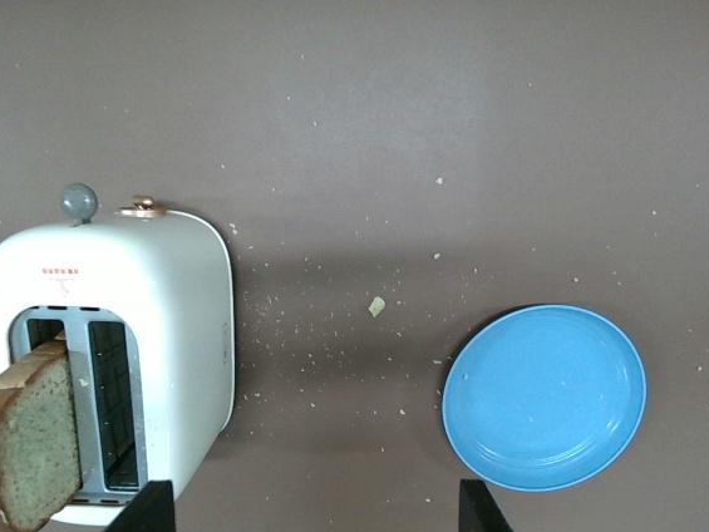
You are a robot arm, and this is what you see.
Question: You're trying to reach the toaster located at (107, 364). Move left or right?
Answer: left

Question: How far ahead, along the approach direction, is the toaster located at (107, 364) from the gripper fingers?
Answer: 0.186 meters

